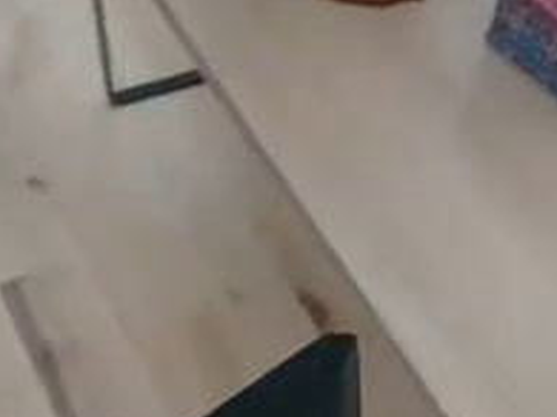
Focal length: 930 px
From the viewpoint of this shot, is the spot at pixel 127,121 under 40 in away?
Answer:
Yes.
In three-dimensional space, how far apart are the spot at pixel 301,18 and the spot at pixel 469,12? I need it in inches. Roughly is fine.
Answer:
Roughly 3 in.
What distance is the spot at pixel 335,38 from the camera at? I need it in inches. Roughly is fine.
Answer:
Roughly 17 in.
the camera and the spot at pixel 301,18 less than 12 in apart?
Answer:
No.
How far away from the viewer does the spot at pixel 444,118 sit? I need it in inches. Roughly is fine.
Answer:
Roughly 15 in.
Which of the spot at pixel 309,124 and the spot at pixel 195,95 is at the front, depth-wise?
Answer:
The spot at pixel 309,124.
